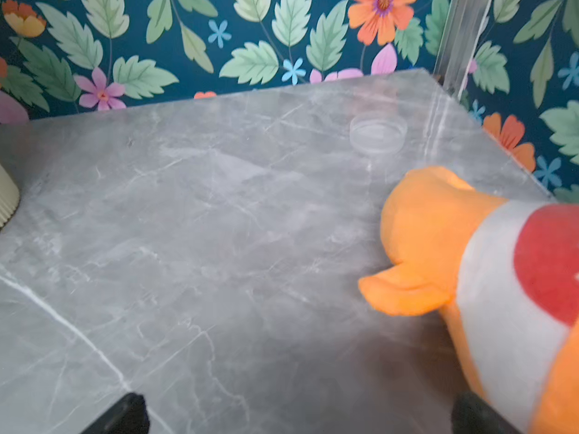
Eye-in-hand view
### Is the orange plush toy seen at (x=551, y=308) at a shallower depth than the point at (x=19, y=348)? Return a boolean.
true

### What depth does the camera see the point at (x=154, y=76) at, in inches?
16.3 inches

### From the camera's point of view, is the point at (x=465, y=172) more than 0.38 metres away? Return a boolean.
false

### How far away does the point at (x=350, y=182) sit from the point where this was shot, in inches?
11.3 inches

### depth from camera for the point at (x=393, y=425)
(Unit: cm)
15.5 centimetres

